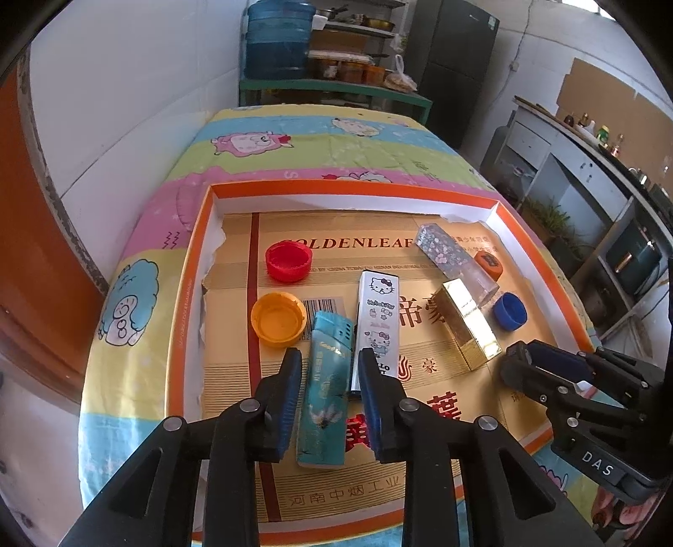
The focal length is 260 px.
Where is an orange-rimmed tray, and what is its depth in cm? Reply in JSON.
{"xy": [192, 269], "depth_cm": 13.8}
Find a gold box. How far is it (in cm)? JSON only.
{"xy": [465, 324], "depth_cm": 14.8}
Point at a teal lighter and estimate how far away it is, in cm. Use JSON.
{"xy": [326, 389], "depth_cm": 11.9}
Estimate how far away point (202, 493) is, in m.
0.079
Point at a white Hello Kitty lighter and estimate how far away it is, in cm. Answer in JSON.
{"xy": [377, 320], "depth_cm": 14.5}
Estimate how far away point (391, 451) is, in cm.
6.4
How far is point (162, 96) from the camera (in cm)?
21.7
